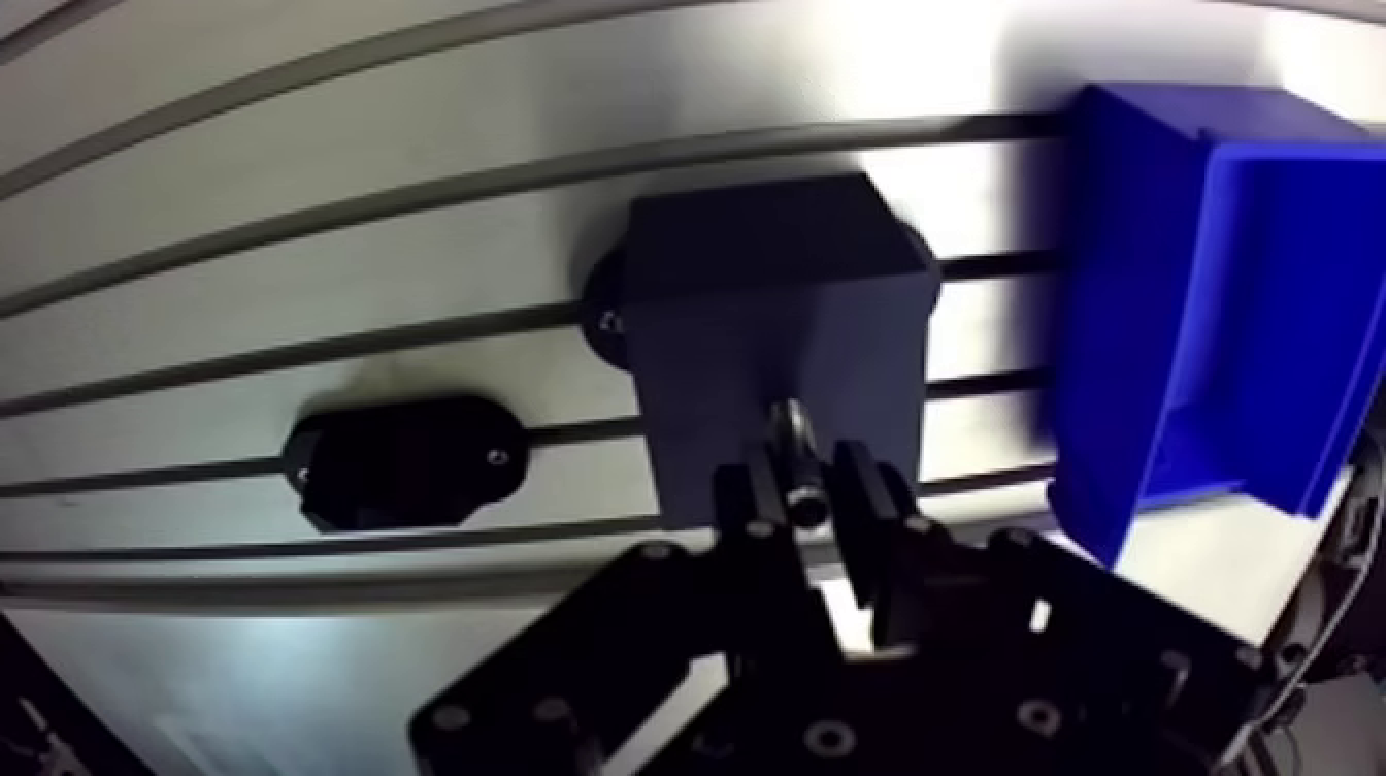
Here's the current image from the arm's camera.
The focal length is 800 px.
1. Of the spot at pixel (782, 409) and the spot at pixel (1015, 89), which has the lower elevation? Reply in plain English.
Of the spot at pixel (782, 409) and the spot at pixel (1015, 89), the spot at pixel (1015, 89) is lower.
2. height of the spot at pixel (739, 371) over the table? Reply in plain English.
Measured up from the table, the spot at pixel (739, 371) is at 7.0 cm.
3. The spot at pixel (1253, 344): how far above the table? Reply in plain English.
The spot at pixel (1253, 344) is 1.6 cm above the table.
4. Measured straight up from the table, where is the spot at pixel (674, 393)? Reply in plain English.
Measured up from the table, the spot at pixel (674, 393) is at 7.0 cm.
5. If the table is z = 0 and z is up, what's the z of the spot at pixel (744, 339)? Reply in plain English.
Relative to the table, the height of the spot at pixel (744, 339) is 7.0 cm.
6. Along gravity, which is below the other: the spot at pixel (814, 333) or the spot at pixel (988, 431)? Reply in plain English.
The one that's lower is the spot at pixel (988, 431).
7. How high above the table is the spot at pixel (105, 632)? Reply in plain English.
The spot at pixel (105, 632) is 1.5 cm above the table.
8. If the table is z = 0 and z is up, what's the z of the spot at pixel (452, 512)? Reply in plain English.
Relative to the table, the height of the spot at pixel (452, 512) is 2.4 cm.
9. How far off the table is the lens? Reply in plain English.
The camera is 23.1 cm above the table.
